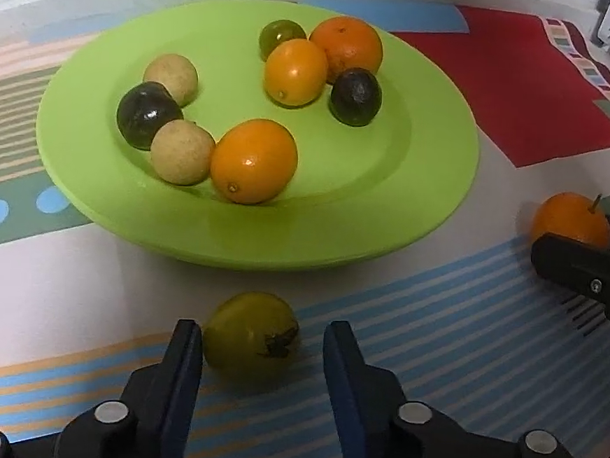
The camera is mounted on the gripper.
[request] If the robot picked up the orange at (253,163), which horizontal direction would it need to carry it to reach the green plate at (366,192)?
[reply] Right.
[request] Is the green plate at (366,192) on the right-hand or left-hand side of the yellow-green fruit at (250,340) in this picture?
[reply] Right.
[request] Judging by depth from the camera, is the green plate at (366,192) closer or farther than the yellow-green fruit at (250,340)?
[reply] Farther.
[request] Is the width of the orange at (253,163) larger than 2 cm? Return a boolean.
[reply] True
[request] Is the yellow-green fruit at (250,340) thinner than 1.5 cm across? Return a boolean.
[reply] False
